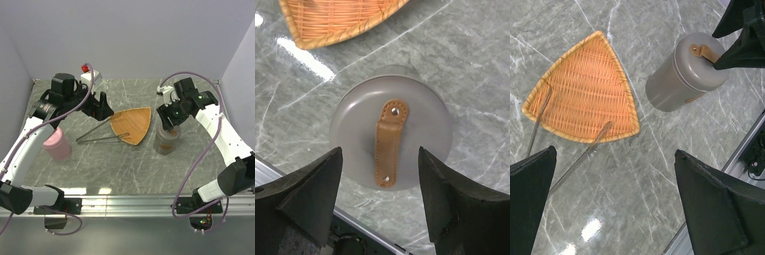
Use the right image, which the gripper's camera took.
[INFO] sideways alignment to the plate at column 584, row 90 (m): left: 0.082
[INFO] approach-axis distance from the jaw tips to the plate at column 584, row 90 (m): 0.271
